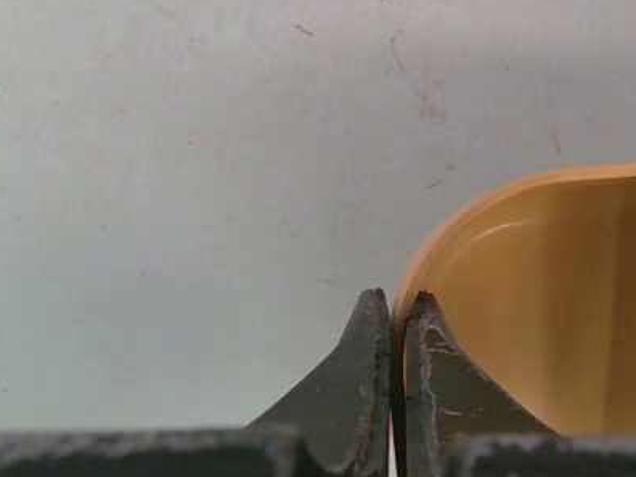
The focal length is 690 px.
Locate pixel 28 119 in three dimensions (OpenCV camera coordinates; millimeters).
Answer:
(-95, -40, 243)

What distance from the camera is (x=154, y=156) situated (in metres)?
0.243

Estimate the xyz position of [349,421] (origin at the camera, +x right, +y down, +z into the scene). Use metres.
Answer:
(0.004, 0.021, 0.081)

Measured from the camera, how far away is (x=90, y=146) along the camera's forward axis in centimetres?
24.2

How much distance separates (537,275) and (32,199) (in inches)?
6.44

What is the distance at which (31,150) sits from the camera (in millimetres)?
240

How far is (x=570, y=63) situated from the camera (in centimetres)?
27.0

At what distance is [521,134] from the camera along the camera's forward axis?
0.257 meters

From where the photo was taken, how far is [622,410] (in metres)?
0.166

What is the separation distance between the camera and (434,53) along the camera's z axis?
0.265 meters

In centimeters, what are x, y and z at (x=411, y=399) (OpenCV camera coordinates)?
(1.3, 2.1, 9.1)

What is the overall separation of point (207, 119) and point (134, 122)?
0.080 feet

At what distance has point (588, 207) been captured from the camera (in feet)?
0.498

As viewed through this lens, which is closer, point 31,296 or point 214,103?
point 31,296

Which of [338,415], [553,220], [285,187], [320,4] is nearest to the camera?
[338,415]

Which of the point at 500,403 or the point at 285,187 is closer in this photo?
the point at 500,403

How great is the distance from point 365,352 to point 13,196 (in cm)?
16.7

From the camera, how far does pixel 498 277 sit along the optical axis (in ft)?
0.502

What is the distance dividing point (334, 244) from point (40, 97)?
0.111 meters

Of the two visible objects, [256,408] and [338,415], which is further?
[256,408]

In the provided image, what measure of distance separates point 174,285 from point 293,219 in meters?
0.044

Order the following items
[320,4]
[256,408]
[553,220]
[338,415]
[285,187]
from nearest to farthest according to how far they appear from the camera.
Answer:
[338,415] < [553,220] < [256,408] < [285,187] < [320,4]
